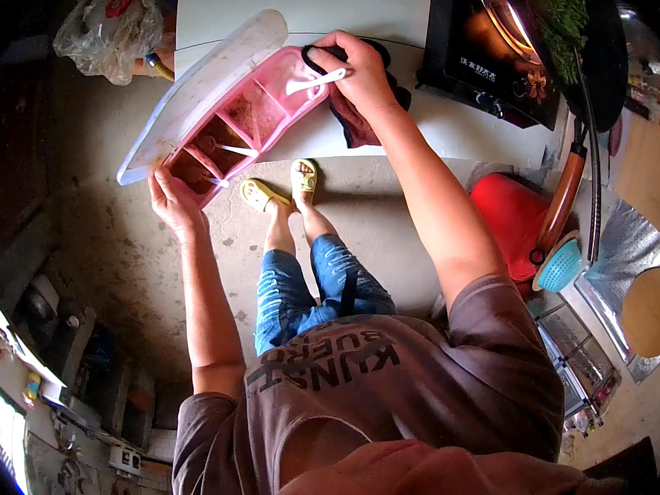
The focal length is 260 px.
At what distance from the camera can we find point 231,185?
3.448 ft

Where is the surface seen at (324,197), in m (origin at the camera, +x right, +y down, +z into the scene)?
(-0.026, -0.233, 1.187)

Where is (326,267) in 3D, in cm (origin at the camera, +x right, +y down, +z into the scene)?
(-0.9, 5.7, 71.8)

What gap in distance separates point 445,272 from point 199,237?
321mm

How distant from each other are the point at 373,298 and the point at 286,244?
1.357ft

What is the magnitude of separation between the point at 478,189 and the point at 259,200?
1.197m

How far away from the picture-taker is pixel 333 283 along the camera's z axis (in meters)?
0.677

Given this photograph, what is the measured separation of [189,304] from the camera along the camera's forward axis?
0.320m

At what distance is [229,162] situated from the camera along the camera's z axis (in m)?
0.326

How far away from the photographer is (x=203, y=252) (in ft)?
1.052

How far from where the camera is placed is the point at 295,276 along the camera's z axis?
0.755 metres

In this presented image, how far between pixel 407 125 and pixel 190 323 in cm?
38.7

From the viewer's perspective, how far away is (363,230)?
1.374m

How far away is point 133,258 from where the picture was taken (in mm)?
1099

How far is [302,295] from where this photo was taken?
0.698m

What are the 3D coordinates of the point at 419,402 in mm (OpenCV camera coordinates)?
(79, 137, 185)
